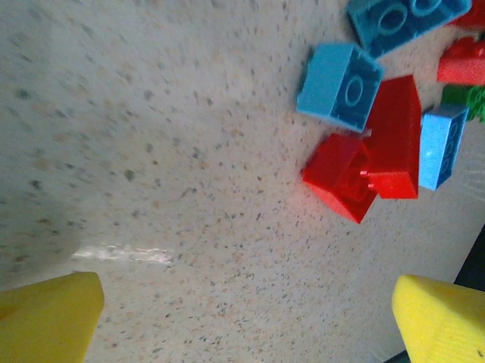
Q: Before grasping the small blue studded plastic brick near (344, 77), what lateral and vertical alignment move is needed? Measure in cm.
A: 4.3 centimeters right, 5.5 centimeters up.
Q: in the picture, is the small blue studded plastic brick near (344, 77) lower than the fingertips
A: No.
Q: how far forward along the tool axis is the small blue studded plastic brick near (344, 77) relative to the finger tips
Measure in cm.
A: 7.0 centimeters.
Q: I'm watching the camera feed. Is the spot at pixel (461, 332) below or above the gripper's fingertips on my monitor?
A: Below.
